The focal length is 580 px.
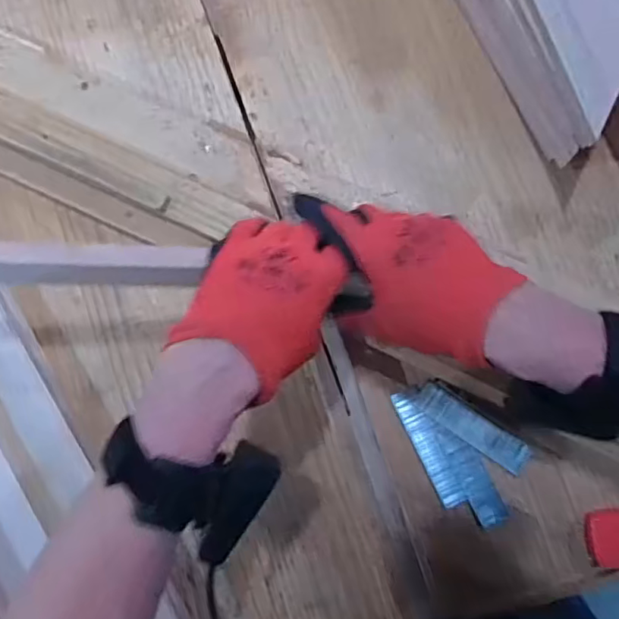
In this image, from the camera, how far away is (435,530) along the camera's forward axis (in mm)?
545

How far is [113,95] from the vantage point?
0.593 meters

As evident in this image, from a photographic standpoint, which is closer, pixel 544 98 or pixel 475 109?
pixel 544 98

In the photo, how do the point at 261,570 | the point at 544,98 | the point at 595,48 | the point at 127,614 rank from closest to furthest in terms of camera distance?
the point at 127,614
the point at 595,48
the point at 544,98
the point at 261,570

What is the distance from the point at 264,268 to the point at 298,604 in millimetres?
369

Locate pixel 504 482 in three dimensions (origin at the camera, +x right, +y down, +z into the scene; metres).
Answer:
(0.182, 0.162, 0.548)

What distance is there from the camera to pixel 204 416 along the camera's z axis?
31.5cm

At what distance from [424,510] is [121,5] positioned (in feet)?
2.006

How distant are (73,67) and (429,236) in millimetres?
454

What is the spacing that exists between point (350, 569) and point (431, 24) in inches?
21.52

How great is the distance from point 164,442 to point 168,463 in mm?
11

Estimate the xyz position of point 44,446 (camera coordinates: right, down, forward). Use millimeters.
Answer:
(-254, 131, 551)

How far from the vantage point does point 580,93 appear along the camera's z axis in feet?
1.466

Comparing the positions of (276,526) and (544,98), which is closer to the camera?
(544,98)

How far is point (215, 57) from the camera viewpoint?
0.607 m

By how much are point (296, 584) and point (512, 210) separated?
0.415 meters

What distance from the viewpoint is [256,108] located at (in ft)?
1.957

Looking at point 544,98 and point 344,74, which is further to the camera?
point 344,74

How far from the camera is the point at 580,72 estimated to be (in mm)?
447

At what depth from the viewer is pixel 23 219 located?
61.4 cm

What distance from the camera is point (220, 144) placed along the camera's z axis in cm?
57.4

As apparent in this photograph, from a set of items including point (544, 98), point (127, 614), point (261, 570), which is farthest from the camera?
point (261, 570)

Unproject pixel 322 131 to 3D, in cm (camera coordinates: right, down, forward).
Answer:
(1.4, -18.1, 58.8)
